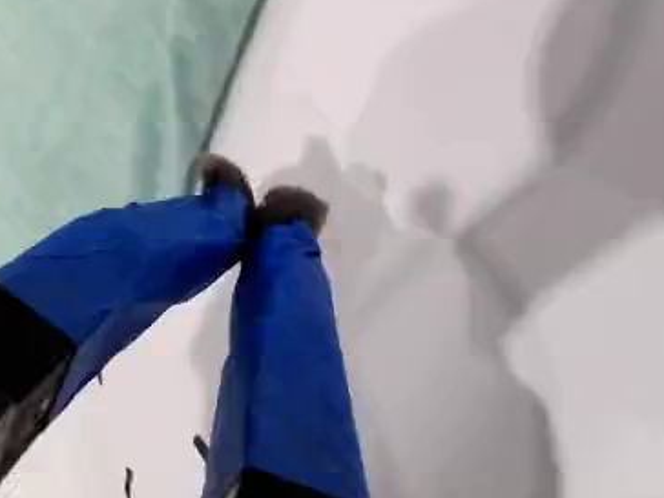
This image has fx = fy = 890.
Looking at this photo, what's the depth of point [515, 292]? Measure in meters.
0.200 meters
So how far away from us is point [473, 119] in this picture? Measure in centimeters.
20.7 centimeters
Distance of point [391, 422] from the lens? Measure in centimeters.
21.5 centimeters
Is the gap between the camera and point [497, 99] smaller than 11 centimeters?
Nope
